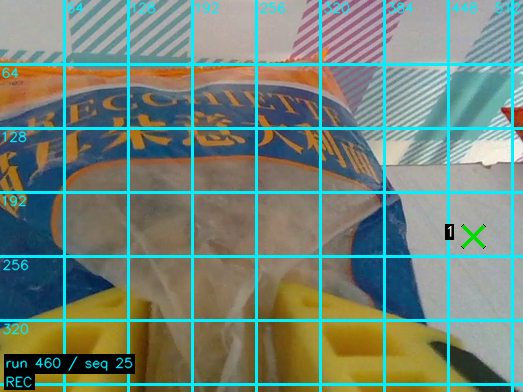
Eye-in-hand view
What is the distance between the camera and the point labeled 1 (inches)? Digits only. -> 7.7
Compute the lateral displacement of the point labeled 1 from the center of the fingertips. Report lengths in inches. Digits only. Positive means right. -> 5.2
